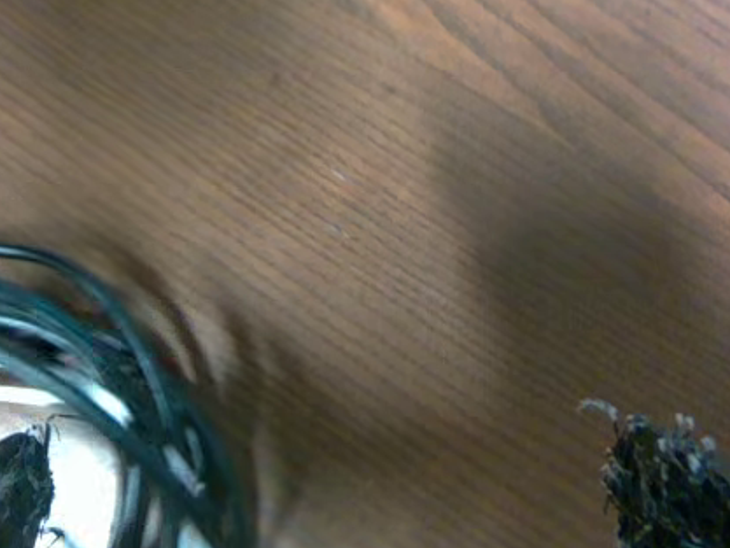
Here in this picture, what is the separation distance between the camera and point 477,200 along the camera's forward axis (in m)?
0.185

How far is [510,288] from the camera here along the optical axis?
0.588 ft

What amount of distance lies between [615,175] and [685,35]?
67 mm

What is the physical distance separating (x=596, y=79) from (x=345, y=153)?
0.094 metres

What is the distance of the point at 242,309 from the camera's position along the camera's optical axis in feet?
0.534

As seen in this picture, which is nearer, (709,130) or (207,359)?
(207,359)

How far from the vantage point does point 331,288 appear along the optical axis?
169 mm

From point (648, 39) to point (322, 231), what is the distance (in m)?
0.142

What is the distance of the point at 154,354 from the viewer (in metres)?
0.155

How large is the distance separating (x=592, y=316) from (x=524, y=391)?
3.3cm

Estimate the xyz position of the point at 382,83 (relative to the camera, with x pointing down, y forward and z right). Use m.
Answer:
(-0.064, 0.191, 0.005)

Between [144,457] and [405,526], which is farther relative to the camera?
[405,526]

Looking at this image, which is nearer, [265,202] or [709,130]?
[265,202]

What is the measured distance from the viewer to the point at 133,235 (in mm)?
163

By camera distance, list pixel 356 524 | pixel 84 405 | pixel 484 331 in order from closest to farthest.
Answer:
pixel 84 405, pixel 356 524, pixel 484 331

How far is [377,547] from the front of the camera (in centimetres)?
15.2

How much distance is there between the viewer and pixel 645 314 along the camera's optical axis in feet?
0.606

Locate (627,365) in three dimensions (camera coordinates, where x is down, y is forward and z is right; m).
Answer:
(0.028, 0.179, 0.079)

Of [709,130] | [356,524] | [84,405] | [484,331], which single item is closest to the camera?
[84,405]

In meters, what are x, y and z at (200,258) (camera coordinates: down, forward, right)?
(-0.005, 0.164, -0.049)

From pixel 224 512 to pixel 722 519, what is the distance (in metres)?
0.111

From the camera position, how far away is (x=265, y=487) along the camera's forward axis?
0.151 m
